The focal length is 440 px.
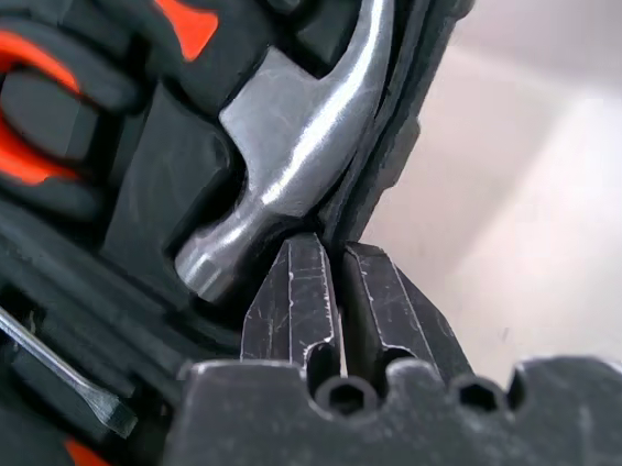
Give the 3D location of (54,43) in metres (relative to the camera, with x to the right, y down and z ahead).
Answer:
(-0.075, -0.056, 0.125)

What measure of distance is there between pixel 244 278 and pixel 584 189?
0.123m

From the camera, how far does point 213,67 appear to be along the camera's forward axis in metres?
0.112

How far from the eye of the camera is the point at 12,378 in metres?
0.135

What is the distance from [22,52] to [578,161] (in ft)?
0.617

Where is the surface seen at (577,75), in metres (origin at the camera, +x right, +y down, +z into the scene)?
(0.104, -0.062, 0.172)

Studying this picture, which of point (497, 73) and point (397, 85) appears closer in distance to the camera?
point (397, 85)

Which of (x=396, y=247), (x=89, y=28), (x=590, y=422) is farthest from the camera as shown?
(x=396, y=247)

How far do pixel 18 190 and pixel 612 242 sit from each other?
19.5 cm

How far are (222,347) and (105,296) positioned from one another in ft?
0.132

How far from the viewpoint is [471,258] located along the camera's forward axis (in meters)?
0.151

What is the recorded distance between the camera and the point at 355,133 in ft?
0.347

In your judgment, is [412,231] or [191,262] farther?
[412,231]

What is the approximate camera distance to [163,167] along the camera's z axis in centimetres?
12.2

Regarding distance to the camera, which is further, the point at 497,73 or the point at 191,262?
the point at 497,73

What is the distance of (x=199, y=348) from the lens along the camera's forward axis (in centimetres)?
11.5

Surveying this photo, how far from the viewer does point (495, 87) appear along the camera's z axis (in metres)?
0.176

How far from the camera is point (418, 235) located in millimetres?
158

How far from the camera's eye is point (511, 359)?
0.137 meters

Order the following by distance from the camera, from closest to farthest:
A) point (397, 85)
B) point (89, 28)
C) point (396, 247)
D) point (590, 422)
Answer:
point (590, 422)
point (397, 85)
point (89, 28)
point (396, 247)

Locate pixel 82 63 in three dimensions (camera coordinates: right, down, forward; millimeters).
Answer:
(-67, -50, 124)

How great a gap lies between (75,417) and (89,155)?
8.0 cm
